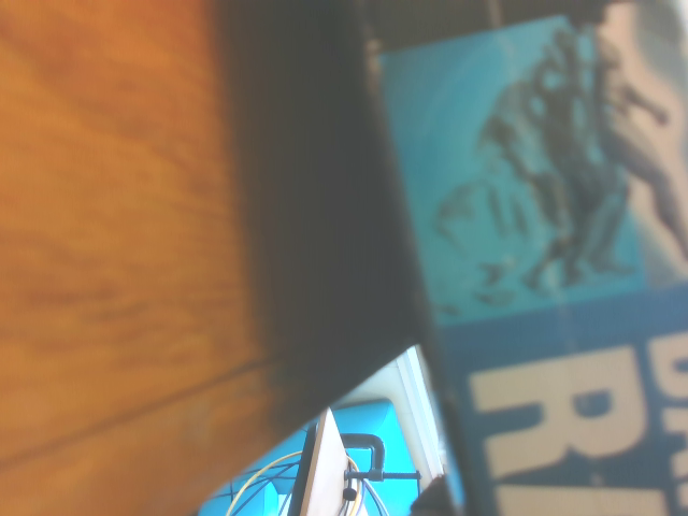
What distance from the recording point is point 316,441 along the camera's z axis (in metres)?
1.07

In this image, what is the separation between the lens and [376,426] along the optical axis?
5.834 feet
